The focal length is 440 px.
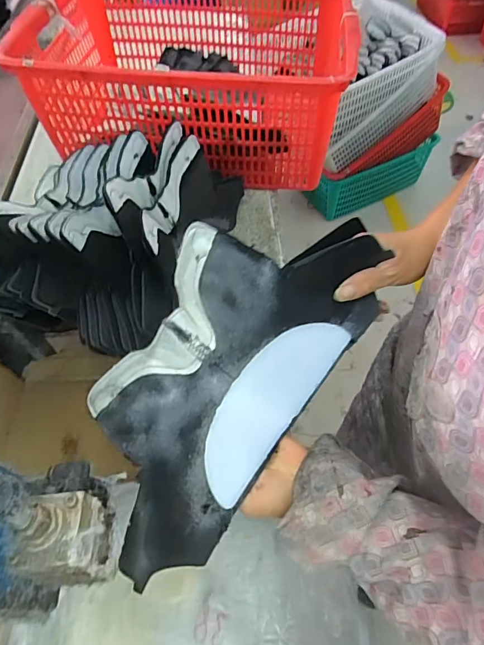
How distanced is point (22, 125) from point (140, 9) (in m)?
0.367

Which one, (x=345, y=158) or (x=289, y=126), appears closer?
(x=289, y=126)

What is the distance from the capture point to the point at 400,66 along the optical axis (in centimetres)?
124.6

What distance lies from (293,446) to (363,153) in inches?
52.88

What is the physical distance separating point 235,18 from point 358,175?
805mm

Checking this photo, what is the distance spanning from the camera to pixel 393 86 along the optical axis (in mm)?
1311

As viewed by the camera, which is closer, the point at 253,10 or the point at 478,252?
the point at 478,252

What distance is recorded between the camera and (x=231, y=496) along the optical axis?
0.407 meters

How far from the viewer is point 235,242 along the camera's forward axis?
16.46 inches

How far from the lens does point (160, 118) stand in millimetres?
719

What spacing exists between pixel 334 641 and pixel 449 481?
33.1cm

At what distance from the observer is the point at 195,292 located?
0.451 m

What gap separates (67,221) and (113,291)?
100 mm

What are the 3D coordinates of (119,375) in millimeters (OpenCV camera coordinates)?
(-126, 55, 476)

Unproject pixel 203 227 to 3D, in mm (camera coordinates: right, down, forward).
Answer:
(-37, -93, 427)

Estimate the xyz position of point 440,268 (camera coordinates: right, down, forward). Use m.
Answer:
(0.170, -0.046, 0.362)

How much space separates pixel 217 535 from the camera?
15.77 inches

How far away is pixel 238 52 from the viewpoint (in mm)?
951

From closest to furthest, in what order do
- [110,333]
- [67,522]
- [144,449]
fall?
[67,522] < [144,449] < [110,333]

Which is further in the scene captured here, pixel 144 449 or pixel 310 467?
pixel 144 449

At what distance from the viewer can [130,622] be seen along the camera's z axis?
1.728ft

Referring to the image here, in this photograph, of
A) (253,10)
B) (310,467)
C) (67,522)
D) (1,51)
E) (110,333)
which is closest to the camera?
(67,522)

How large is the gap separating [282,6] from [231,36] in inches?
5.31
